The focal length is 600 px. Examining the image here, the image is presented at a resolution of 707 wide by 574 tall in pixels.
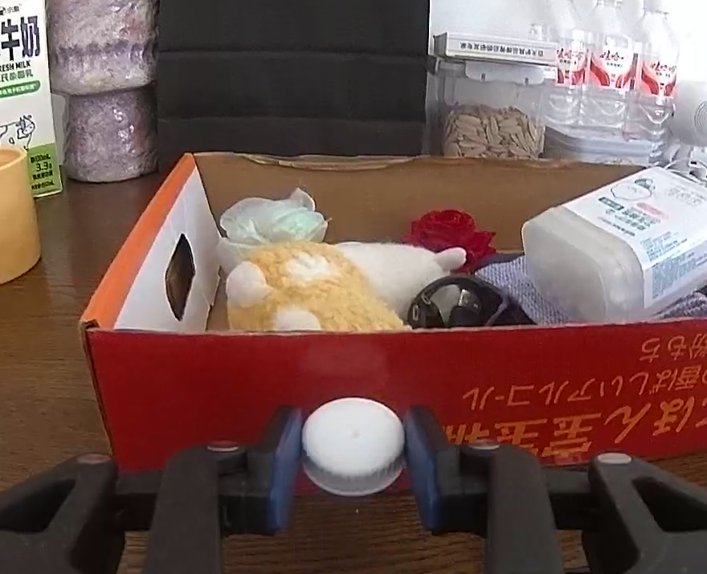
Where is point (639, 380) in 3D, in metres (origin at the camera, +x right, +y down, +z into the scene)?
(0.102, 0.034, 0.195)

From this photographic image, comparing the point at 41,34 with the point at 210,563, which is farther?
the point at 41,34

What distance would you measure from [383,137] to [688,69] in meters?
0.43

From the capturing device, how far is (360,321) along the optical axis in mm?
215

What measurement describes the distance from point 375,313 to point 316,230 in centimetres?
10.1

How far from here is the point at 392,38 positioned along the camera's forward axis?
51.7cm

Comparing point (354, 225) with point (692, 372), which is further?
point (354, 225)

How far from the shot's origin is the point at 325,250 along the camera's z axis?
0.863 ft

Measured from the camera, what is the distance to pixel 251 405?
18.1 centimetres

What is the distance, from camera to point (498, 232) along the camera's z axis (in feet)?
1.35

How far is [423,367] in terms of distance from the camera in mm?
180

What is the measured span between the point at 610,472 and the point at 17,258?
38.1cm

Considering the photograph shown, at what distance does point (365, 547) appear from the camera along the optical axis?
0.19 meters

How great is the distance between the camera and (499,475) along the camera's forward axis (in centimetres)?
9.1

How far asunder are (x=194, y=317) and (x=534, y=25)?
52.1 cm

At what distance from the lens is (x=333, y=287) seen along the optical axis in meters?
0.24

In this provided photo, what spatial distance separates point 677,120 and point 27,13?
715 mm

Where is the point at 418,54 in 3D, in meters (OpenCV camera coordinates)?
(0.060, -0.214, 0.523)

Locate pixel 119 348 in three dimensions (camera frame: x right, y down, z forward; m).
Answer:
(-0.069, 0.018, 0.168)

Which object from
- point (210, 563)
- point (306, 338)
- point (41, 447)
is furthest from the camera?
point (41, 447)

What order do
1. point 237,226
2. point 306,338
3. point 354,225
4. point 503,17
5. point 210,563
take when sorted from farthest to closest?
point 503,17 > point 354,225 > point 237,226 > point 306,338 > point 210,563

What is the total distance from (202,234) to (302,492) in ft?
0.61

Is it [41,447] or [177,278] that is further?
[177,278]
